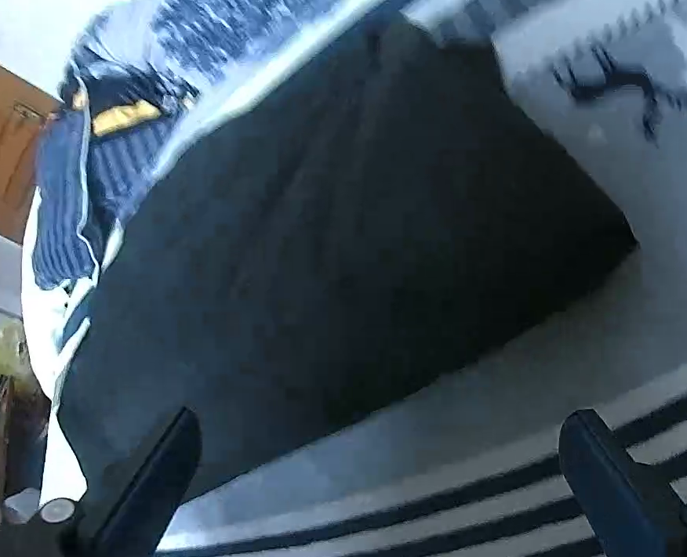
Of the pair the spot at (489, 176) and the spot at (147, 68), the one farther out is the spot at (147, 68).
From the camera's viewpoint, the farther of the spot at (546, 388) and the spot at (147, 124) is the spot at (147, 124).
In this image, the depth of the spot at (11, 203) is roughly 2.168 m.
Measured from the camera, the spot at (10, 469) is 1.381 m away.
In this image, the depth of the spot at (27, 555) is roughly 0.056 m.
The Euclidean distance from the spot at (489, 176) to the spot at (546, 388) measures 0.122 m.
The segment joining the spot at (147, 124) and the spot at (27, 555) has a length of 1.054 m.
